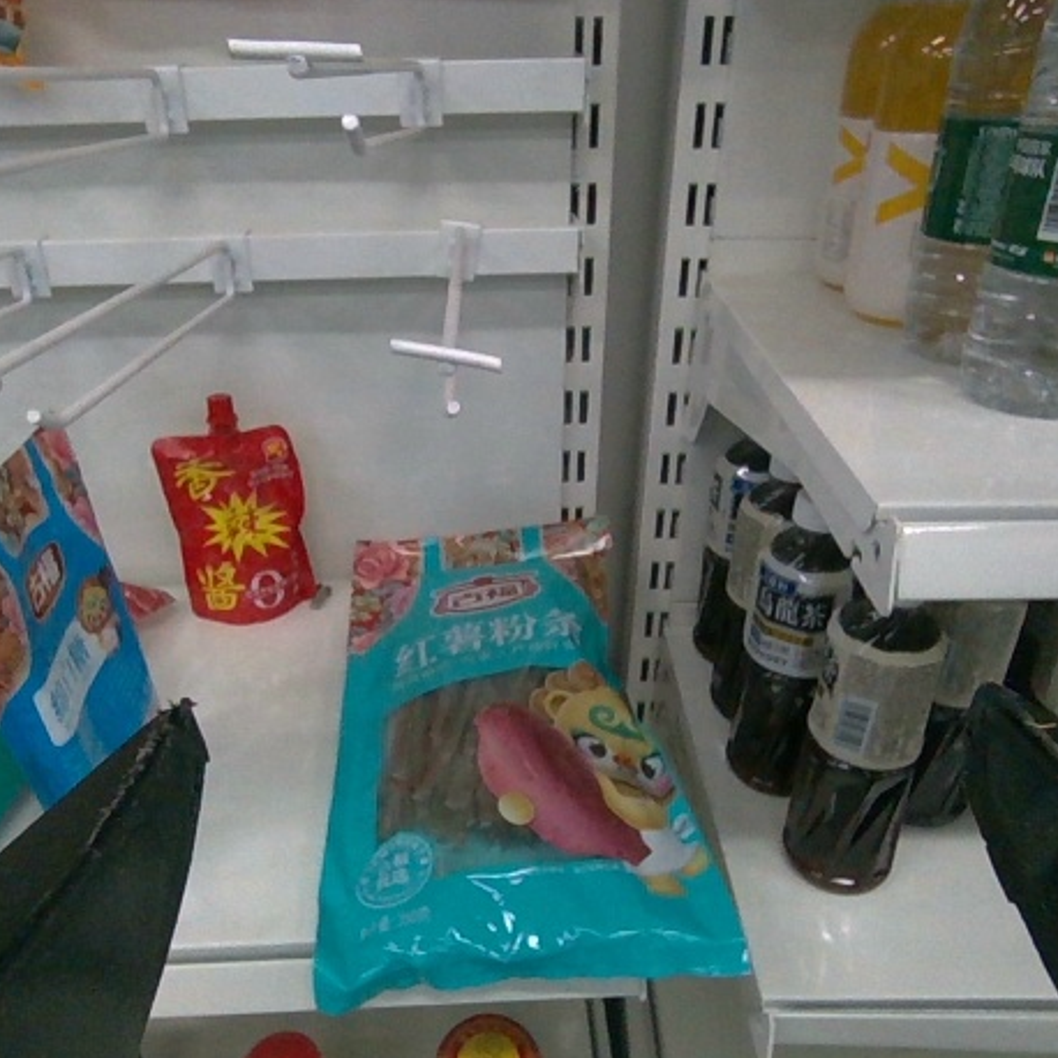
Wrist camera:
Measured across, the red pouch at (234, 486) comes to 9.1 centimeters.
